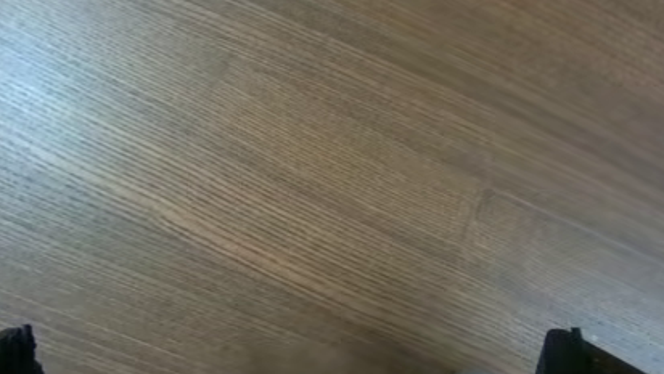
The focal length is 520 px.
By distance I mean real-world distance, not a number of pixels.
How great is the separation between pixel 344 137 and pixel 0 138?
18.1cm

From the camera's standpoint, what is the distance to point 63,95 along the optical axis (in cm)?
26.0

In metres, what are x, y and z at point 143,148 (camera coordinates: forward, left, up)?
(0.269, 0.100, 0.020)

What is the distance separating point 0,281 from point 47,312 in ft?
0.089

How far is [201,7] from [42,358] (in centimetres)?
20.1

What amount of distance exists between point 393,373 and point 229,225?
12.2 cm

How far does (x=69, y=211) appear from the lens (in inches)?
10.12

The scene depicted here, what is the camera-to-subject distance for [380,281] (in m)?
0.296

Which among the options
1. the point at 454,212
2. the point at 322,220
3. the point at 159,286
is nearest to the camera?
the point at 159,286

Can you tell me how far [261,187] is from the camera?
0.283 m

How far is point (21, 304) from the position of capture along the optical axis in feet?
0.814

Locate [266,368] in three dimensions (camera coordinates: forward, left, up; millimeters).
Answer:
(277, 36, -96)

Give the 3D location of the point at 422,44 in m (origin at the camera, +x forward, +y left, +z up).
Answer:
(0.314, -0.053, 0.086)

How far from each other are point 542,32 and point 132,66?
0.821ft

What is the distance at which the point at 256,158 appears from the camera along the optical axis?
0.284m

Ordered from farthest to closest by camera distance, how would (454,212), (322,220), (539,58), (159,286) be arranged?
(539,58) > (454,212) > (322,220) > (159,286)

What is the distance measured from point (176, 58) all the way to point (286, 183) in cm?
9.1

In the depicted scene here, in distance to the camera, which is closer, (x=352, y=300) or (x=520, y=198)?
(x=352, y=300)

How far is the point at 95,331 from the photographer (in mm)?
256

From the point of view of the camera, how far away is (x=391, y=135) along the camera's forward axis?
12.01 inches

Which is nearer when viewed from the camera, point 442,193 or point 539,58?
point 442,193

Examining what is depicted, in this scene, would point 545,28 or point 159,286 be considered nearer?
point 159,286

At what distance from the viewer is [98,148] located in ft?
0.862
